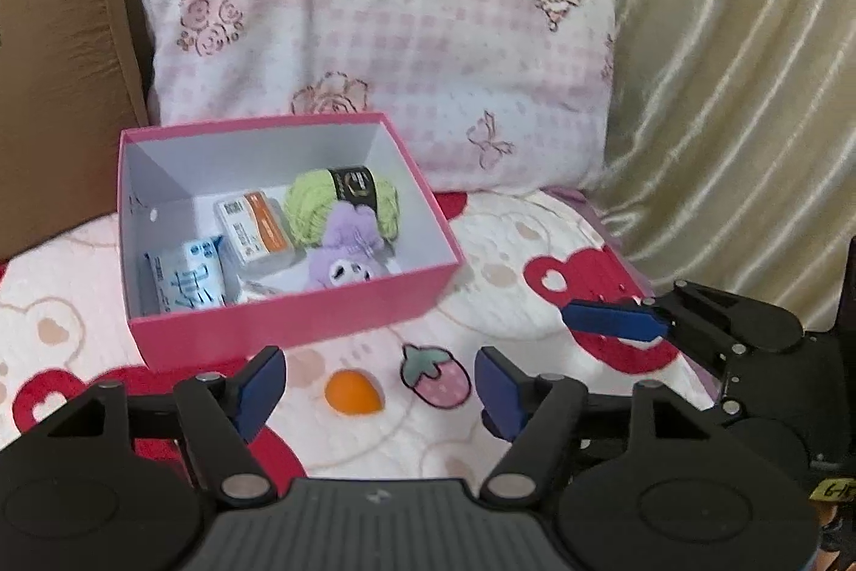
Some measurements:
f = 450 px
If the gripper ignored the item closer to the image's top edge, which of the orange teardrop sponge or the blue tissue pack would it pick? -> The orange teardrop sponge.
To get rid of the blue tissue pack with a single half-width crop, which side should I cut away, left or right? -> Left.
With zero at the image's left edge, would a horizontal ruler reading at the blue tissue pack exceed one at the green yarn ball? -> No.
